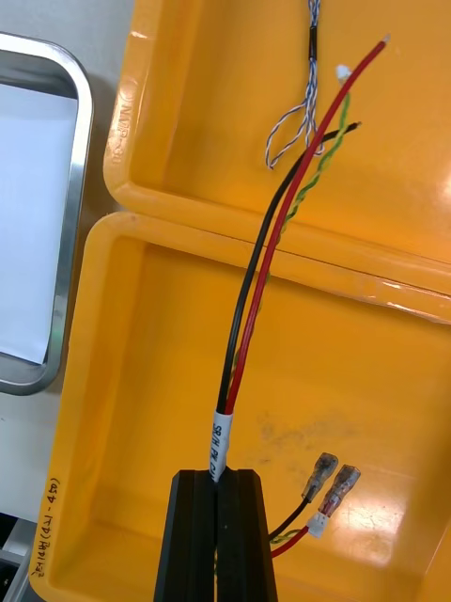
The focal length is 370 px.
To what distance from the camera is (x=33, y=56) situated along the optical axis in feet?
0.805

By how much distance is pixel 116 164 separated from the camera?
0.710 ft

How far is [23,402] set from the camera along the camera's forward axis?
0.330 m

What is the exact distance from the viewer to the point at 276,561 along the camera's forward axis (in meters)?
0.332

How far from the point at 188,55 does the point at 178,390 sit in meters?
0.254

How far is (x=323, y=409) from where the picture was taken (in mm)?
301

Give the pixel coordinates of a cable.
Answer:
(258, 283)

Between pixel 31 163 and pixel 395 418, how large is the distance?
351 mm

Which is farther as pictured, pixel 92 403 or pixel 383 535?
pixel 383 535

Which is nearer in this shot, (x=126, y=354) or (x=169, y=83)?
(x=169, y=83)

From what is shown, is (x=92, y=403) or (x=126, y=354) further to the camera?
(x=126, y=354)

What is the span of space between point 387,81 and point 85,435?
33.0 centimetres

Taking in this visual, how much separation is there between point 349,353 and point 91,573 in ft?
0.902

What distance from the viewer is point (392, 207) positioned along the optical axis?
10.47 inches

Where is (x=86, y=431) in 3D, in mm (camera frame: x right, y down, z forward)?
(-97, 97, 275)

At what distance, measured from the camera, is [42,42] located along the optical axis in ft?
0.792

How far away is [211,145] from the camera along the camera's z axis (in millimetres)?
272

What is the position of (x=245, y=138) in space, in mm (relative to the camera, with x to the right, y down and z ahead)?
(20, -117, 268)
